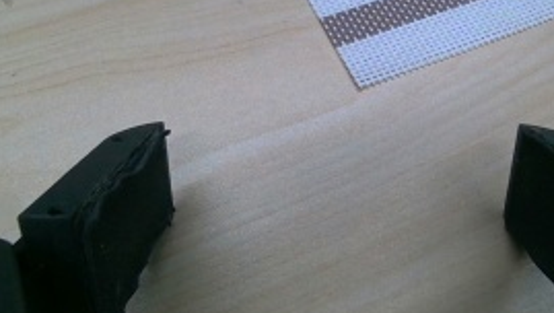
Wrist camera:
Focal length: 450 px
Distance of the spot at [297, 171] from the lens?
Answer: 4.3in
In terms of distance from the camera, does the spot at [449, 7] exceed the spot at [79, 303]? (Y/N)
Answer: Y
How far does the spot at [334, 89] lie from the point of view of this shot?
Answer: 4.7in
